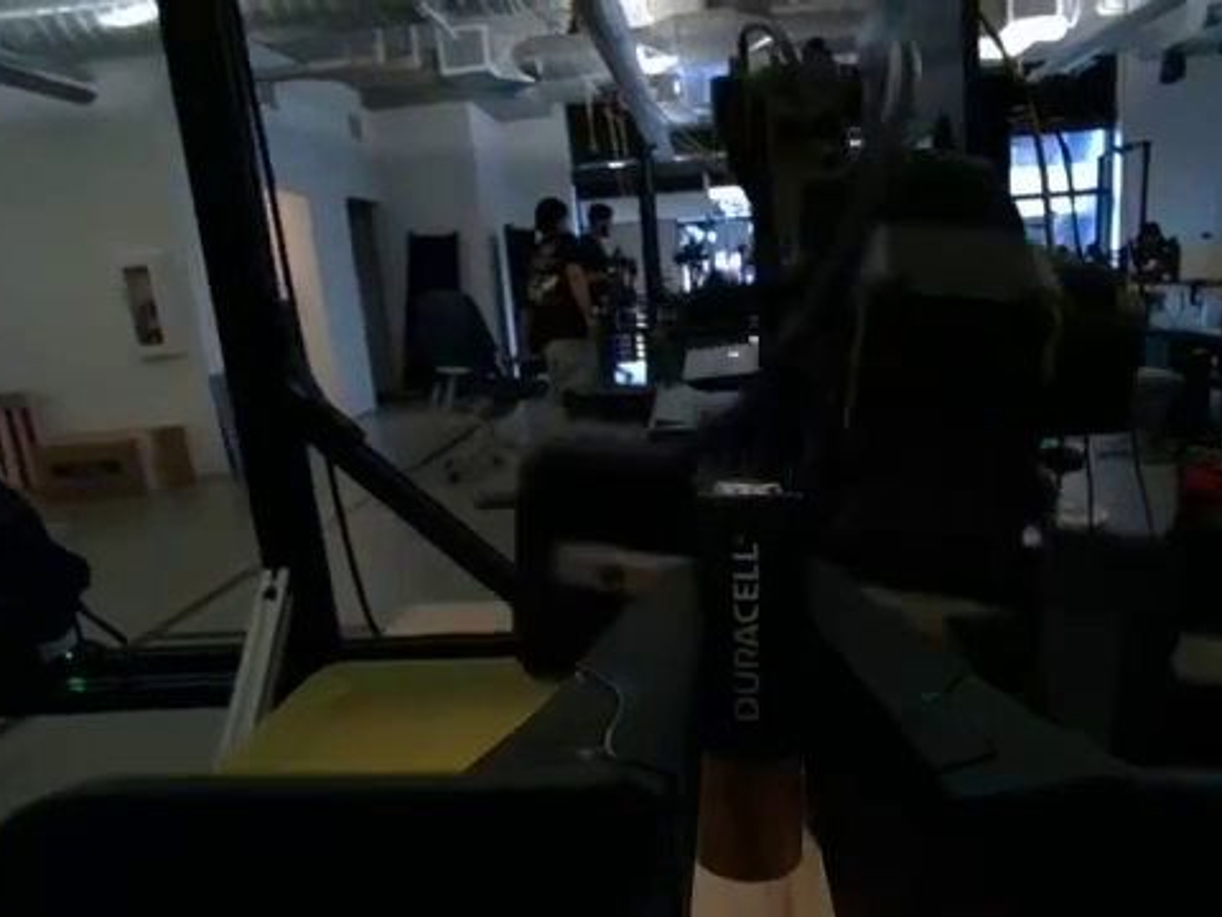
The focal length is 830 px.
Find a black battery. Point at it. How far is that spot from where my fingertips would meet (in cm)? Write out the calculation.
Where the fingertips would meet: pixel (744, 602), depth ≈ 10.9 cm
Black battery: pixel (749, 543), depth ≈ 9.7 cm
Ahead = object depth - fingertip depth = 9.7 - 10.9 = -1.2 cm
Right of the fingertips ≈ 0.0 cm
Down from the fingertips ≈ -0.9 cm
Straight-line distance = √(ahead² + right² + down²) = √((-1.2)² + 0.0² + (-0.9)²) = 1.5 cm
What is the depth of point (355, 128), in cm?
512.6
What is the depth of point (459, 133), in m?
5.174
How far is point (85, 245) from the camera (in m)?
5.012
